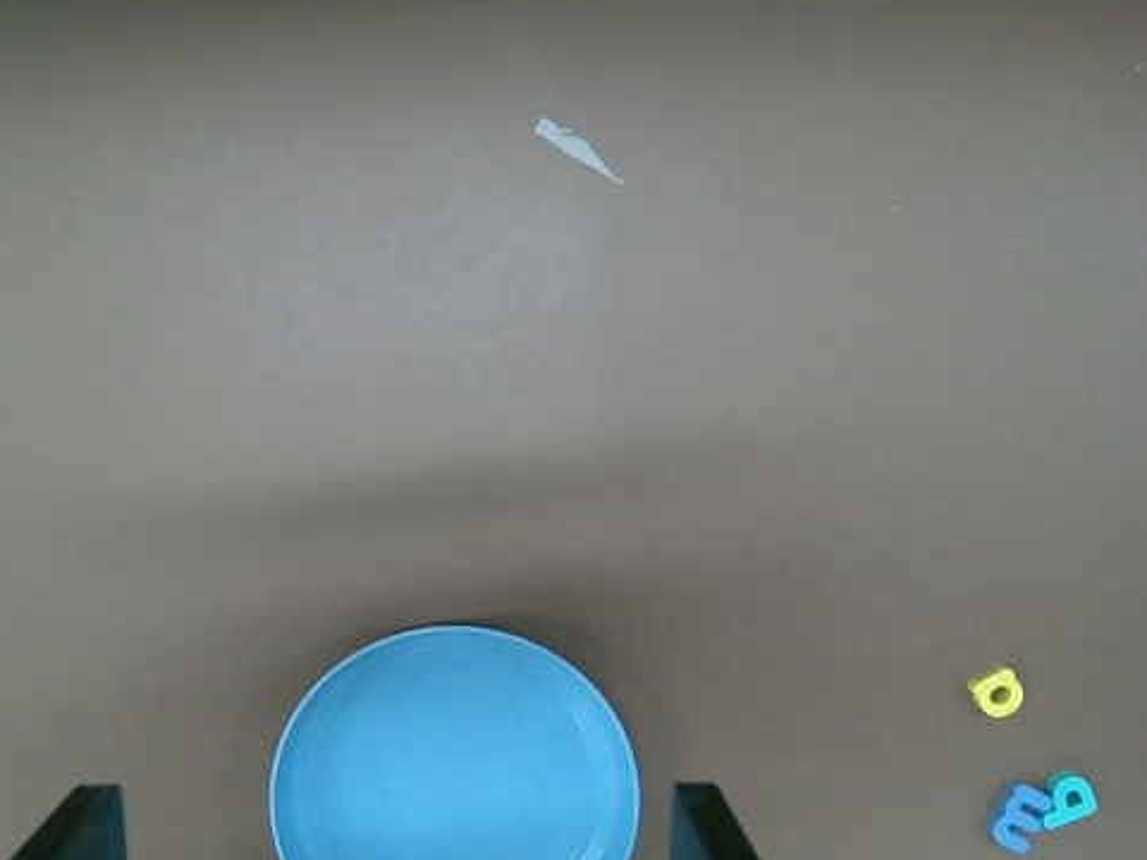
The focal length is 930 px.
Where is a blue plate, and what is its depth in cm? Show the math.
Pixel: (455, 772)
Opposite edges: (271, 801), (639, 801)
Span in pixels = 639 - 271 = 368 px
Actual span ≈ 20.0 cm
Depth = focal length * actual span / span in pixels = 930 * 20.0 / 368 = 50.5 cm
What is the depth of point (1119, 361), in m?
0.497
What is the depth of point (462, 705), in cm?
51.2
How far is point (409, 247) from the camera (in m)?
0.493
